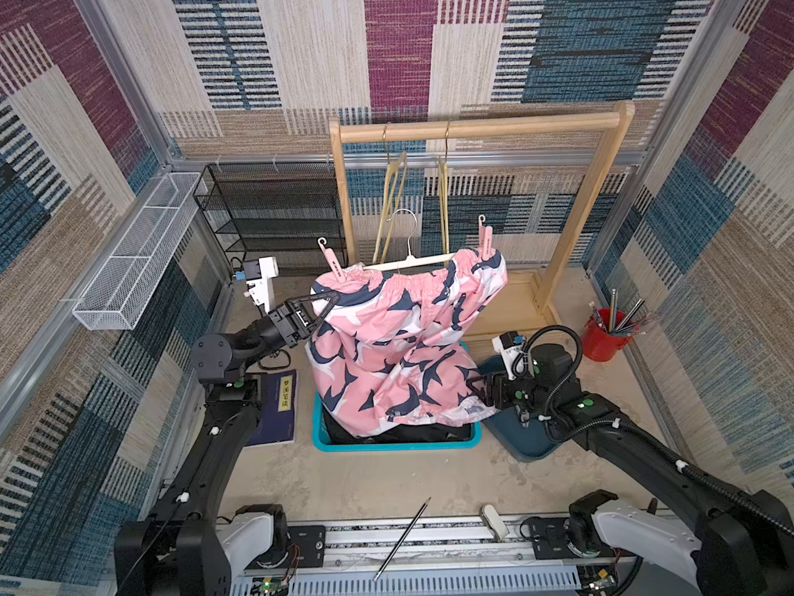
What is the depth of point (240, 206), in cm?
108.0
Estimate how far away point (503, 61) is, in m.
0.80
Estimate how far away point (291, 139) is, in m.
0.93
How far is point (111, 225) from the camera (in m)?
0.77
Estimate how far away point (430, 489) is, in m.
0.82
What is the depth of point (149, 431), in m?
0.87
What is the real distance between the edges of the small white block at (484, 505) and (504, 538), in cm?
7.1
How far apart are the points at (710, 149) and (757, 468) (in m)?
0.63
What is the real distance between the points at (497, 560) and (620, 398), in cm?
49.0
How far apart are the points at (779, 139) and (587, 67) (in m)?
0.37
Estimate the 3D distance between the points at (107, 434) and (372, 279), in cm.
62.3
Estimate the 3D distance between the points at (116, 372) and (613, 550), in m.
1.05
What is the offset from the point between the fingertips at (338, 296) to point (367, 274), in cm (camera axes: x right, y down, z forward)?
4.8, -3.5, -0.6
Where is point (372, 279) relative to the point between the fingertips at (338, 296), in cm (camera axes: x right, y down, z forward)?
5.6, -2.8, -0.1
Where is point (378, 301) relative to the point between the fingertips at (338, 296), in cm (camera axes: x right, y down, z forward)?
6.5, 0.8, 0.6
